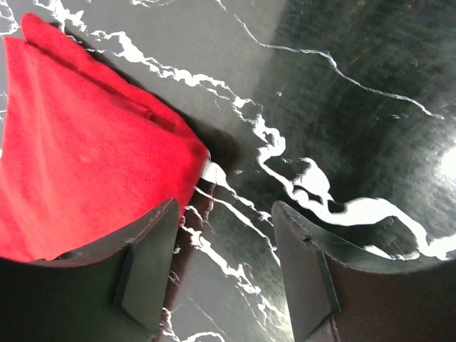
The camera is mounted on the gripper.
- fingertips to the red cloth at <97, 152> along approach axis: 0.039 m
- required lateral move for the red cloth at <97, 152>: left
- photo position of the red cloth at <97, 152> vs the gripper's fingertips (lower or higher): higher
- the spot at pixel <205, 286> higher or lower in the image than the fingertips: lower
